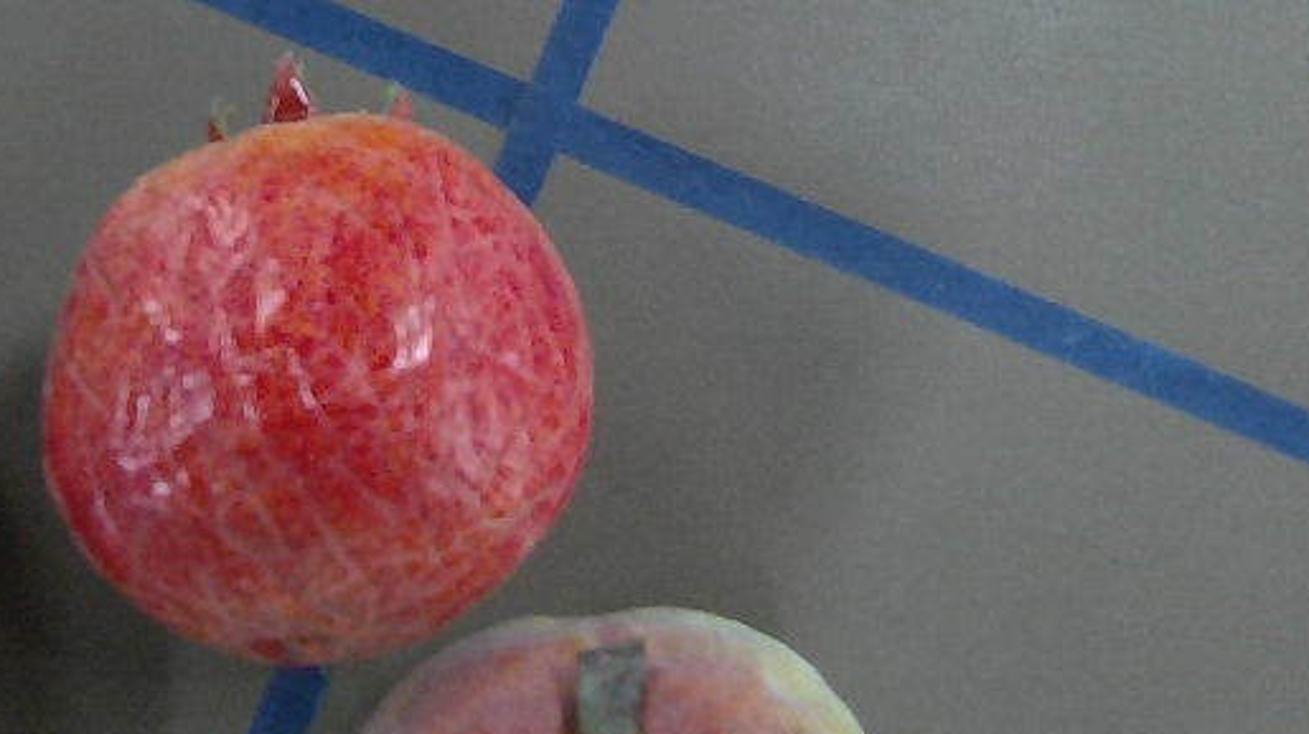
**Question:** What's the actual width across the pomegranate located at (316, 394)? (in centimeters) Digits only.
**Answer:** 7

